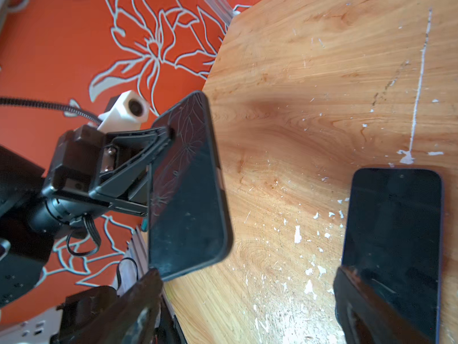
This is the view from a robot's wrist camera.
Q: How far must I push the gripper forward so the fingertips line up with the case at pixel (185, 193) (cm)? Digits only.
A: 6.5
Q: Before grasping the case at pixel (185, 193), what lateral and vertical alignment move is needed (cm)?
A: left: 4.8, up: 0.2
